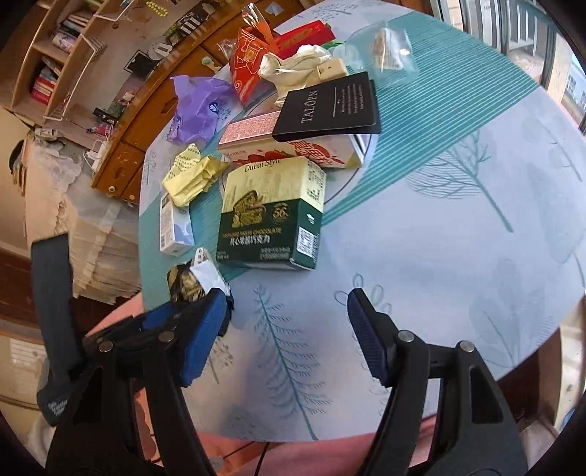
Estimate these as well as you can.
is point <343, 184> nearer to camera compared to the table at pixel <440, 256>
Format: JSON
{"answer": false}

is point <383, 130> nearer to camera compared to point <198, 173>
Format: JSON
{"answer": true}

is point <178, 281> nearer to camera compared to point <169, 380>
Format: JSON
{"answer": false}

